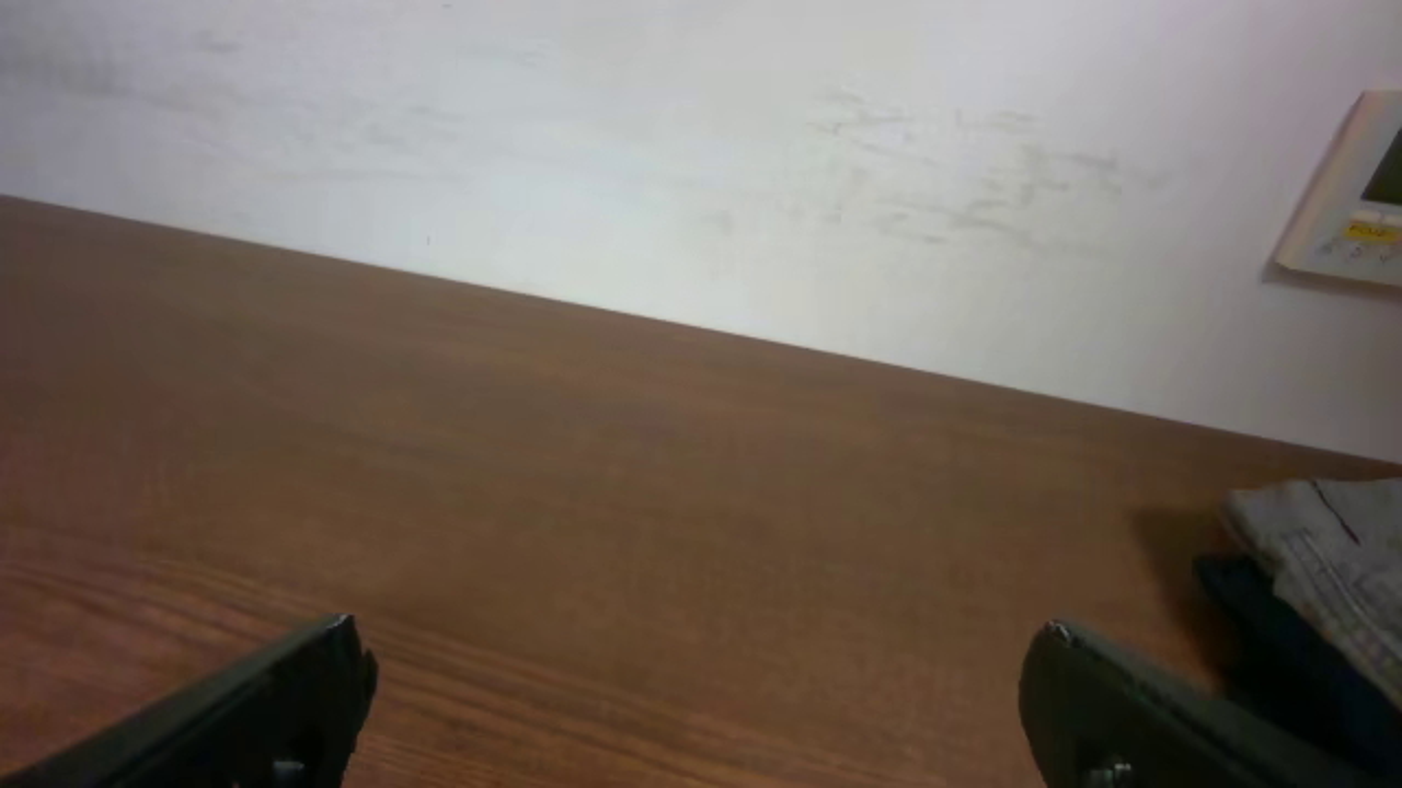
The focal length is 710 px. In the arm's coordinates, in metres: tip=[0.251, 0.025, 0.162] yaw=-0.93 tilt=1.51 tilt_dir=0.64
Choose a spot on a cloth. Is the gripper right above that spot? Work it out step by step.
Cloth: at (1317, 528)
Where the gripper would land: below the image
Error right in the image ≈ 0.325 m
Error up in the image ≈ 0.214 m
Image right, in the arm's axes = (cos(yaw), sin(yaw)) = (cos(-0.93), sin(-0.93)) = (0.598, -0.802)
Image up, in the arm's axes = (-sin(yaw), cos(yaw)) = (0.802, 0.598)
Move = error right * image right + error up * image up = 0.325 * (0.598, -0.802) + 0.214 * (0.802, 0.598) = (0.366, -0.133) m
Target = tip + move = (0.251, 0.025) + (0.366, -0.133) = (0.617, -0.108) m
Distance to move = sqrt(0.366^2 + (-0.133)^2) = 0.389 m
Lined up (within 0.02 m)? 0.389 >= 0.02, so no
